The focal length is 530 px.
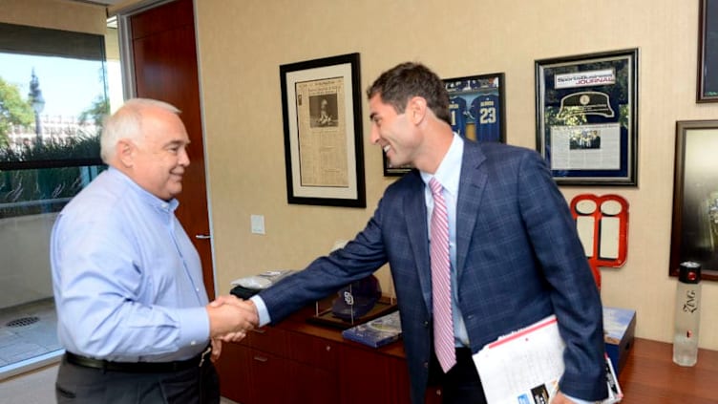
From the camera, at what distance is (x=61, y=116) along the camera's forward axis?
163 inches

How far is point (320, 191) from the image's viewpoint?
3.00 m

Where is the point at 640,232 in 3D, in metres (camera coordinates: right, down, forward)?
(1.08, 0.12, 2.06)

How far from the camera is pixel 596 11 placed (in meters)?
2.04

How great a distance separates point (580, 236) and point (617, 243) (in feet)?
0.44

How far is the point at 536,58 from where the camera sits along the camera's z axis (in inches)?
86.0

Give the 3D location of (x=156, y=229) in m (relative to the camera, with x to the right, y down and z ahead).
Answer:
(-0.61, 0.08, 1.61)

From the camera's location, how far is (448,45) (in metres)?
2.42

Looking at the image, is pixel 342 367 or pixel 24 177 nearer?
pixel 342 367

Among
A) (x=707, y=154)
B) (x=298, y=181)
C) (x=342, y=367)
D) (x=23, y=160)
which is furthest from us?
(x=23, y=160)

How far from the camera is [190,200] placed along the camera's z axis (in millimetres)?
3791

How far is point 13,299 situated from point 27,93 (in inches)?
60.5

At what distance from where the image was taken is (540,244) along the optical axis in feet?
4.60

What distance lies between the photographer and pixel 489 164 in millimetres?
1496

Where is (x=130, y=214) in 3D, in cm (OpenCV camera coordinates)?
(-66, 4, 154)

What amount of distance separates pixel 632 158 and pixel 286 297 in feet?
4.57

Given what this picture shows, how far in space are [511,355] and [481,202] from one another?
1.37 feet

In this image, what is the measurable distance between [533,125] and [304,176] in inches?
52.8

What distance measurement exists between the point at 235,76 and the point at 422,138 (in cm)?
210

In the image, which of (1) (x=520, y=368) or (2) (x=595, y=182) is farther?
(2) (x=595, y=182)

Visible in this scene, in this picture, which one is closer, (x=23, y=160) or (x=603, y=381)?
(x=603, y=381)

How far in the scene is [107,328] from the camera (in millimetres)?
1352

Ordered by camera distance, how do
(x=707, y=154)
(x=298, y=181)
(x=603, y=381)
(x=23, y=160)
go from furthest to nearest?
1. (x=23, y=160)
2. (x=298, y=181)
3. (x=707, y=154)
4. (x=603, y=381)
